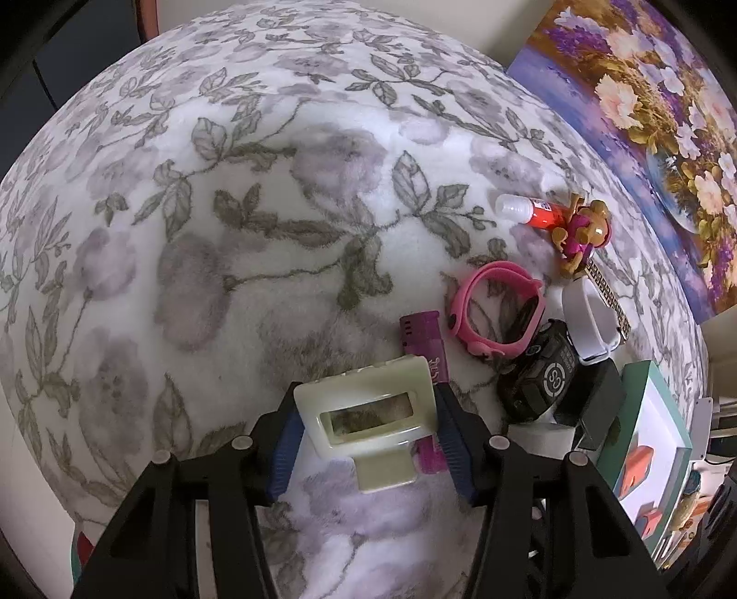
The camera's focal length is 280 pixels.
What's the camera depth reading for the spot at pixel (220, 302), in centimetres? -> The spot at pixel (220, 302) is at a depth of 12.5 centimetres.
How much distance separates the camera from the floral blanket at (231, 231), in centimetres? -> Seen from the camera, the floral blanket at (231, 231) lies at a depth of 13.3 centimetres.
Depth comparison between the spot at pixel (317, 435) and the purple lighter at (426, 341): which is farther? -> Given the spot at pixel (317, 435) and the purple lighter at (426, 341), the farther one from the lens is the purple lighter at (426, 341).
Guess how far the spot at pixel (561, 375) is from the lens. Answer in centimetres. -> The camera depth at the spot at pixel (561, 375) is 12.4 centimetres.
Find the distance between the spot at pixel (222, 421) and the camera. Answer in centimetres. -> The camera's distance to the spot at pixel (222, 421) comes out to 11.3 centimetres.
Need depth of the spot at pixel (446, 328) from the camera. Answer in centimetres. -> The depth of the spot at pixel (446, 328) is 14.5 centimetres.
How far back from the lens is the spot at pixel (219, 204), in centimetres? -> The distance from the camera to the spot at pixel (219, 204) is 13.5 centimetres.
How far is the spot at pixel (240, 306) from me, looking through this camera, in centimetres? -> The distance between the lens and the spot at pixel (240, 306) is 12.7 centimetres.
